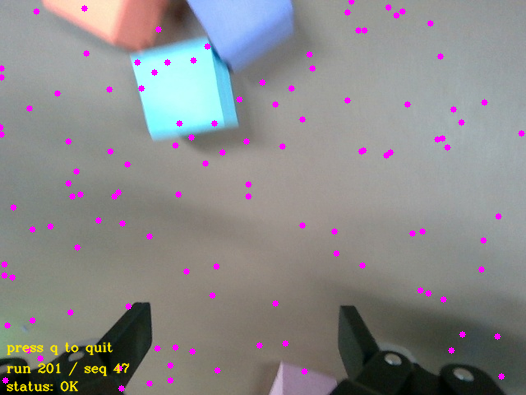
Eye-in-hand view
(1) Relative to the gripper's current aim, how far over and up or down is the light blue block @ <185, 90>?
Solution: left: 5.0 cm, up: 13.8 cm
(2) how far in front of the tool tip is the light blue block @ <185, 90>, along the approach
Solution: approx. 8.5 cm
